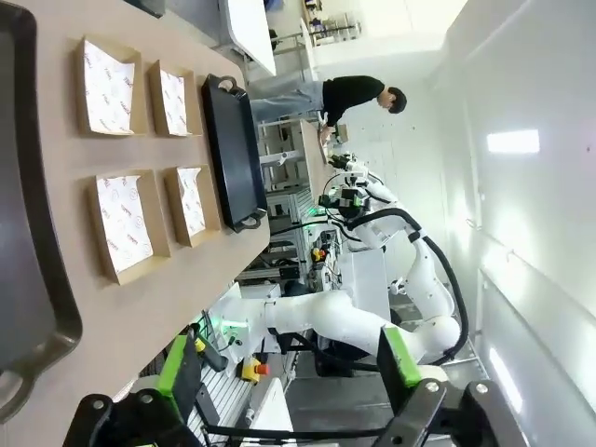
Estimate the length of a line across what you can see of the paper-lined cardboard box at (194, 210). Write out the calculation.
Actual span ≈ 14.9 cm
Edges: (186, 166), (200, 242)
Apparent span = √((200 - 186)² + (242 - 166)²) = 77 px
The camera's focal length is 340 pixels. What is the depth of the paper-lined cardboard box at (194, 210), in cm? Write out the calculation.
Depth = focal length · actual span / apparent span = 340 · 14.9 / 77 = 65.8 cm
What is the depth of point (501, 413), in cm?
7.1
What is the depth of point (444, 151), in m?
4.459
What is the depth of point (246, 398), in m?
1.053
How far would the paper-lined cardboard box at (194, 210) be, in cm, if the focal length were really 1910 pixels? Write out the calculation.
Depth = focal length · actual span / apparent span = 1910 · 14.9 / 77 = 369.6 cm
